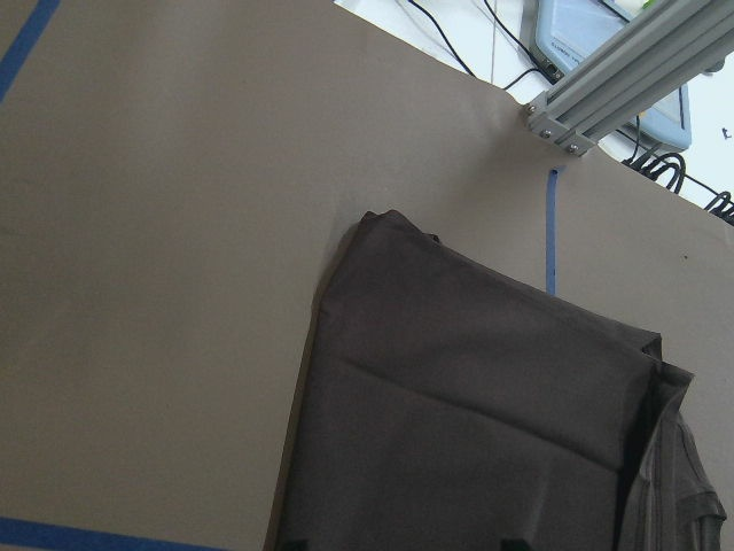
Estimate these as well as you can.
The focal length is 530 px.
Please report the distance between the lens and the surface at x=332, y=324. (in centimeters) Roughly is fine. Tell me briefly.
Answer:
Looks like 33 cm.
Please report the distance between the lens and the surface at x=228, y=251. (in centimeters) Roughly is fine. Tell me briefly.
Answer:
Looks like 32 cm.
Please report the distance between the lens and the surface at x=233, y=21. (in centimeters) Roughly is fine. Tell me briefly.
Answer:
Looks like 38 cm.
